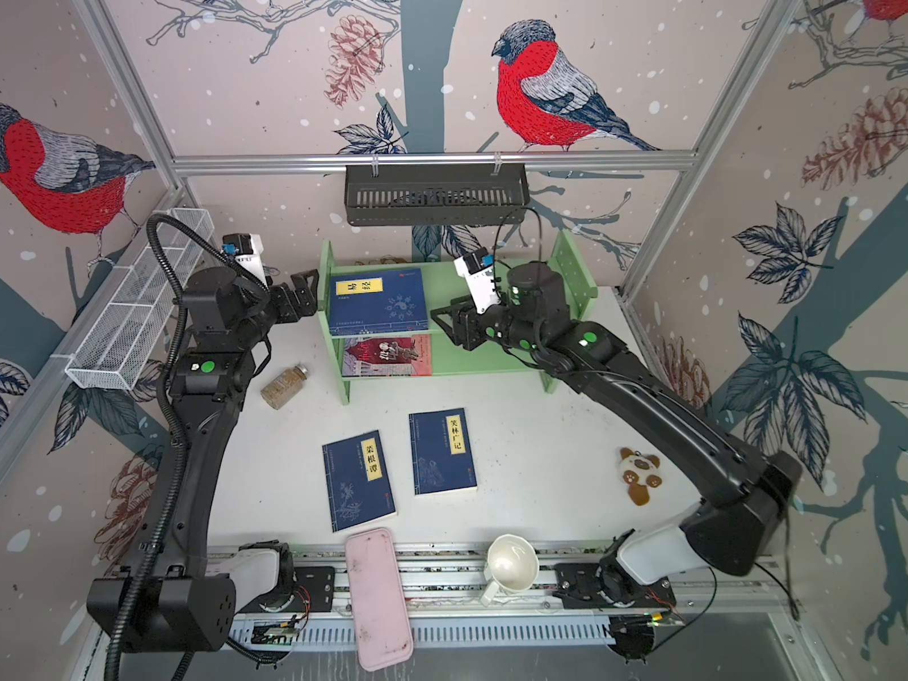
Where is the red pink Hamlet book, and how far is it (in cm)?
(373, 356), 92.5 cm
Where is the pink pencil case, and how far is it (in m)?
(377, 581), 0.731 m
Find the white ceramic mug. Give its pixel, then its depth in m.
(512, 563), 0.758 m
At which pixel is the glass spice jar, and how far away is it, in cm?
(276, 392), 95.9 cm
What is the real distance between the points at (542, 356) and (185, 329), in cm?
44.8
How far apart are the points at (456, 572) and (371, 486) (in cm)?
22.5
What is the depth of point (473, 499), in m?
0.849
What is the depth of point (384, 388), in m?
1.017
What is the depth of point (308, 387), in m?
1.023
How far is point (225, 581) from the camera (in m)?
0.457
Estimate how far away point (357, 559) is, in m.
0.753
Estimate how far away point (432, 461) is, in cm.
88.7
